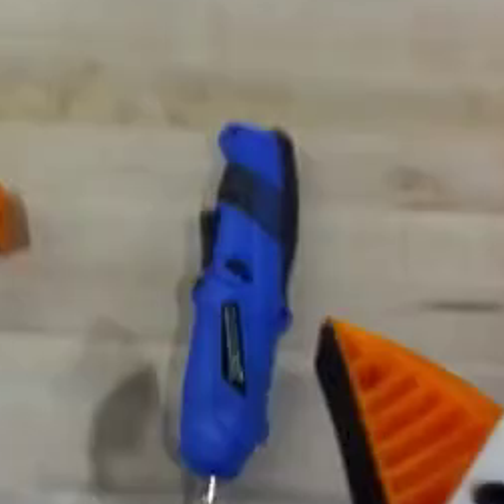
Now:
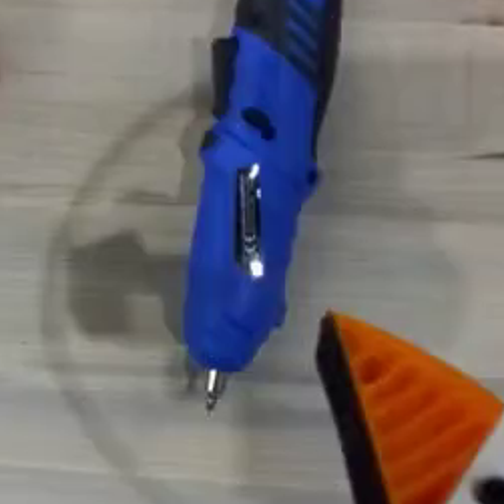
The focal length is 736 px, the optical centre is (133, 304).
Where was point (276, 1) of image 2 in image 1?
[248, 182]
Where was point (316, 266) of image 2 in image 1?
[293, 398]
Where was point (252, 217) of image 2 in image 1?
[236, 343]
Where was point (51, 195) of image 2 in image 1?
[68, 337]
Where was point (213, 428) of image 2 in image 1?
out of view
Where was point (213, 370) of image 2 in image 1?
[210, 478]
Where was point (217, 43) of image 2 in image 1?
[204, 216]
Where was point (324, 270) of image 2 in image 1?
[300, 401]
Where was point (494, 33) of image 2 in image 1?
[419, 215]
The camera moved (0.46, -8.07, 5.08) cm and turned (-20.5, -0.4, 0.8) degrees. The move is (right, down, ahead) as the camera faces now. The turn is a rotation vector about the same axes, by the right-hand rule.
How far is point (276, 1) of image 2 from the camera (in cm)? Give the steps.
Same point in image 1: (248, 182)
Lens distortion: small
Without the rotation = (248, 182) rotated by (20.5, 0.4, -0.8) degrees = (266, -122)
Disparity in y = -122 - 1 = -123 px
Pixels from centre = -122 - 304 = -426 px
Depth = (focal length * move down - pixels from centre * move ahead) / disparity = (736 * (-8.07) - (-426) * 5.08) / (-123) = (-5939.52 - (-2164.08)) / (-123) = -3775.44 / (-123) = 30.7 cm
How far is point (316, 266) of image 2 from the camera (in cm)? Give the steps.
Same point in image 1: (293, 398)
Lens distortion: small
Without the rotation = (293, 398) rotated by (20.5, 0.4, -0.8) degrees = (301, 129)
Disparity in y = 129 - 266 = -137 px
Pixels from centre = 129 - 304 = -175 px
Depth = (focal length * move down - pixels from centre * move ahead) / disparity = (736 * (-8.07) - (-175) * 5.08) / (-137) = (-5939.52 - (-889)) / (-137) = -5050.52 / (-137) = 36.9 cm
